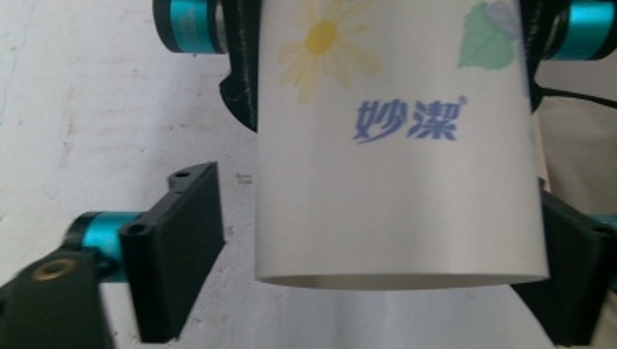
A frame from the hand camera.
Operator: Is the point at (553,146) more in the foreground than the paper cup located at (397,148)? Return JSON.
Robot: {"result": false}
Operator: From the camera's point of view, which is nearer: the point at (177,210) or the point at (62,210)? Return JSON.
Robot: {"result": "point at (177,210)"}
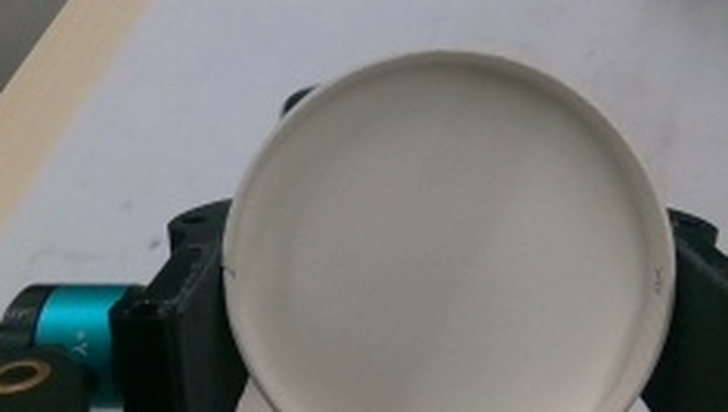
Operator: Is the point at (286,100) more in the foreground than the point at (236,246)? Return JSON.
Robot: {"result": false}
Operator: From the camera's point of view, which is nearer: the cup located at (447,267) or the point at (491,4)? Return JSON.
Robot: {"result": "cup located at (447,267)"}
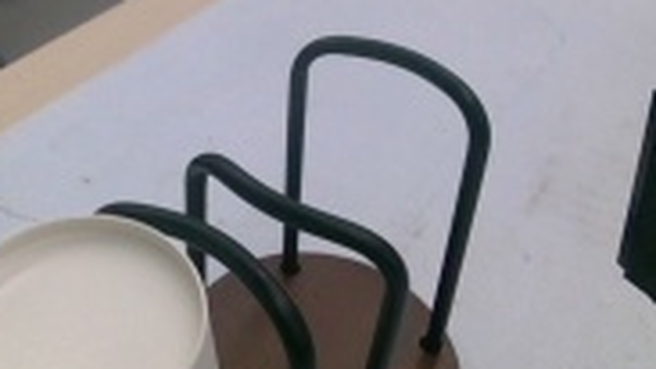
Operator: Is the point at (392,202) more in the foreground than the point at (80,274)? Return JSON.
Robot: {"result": false}
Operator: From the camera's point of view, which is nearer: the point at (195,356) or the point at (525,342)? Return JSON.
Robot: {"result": "point at (195,356)"}
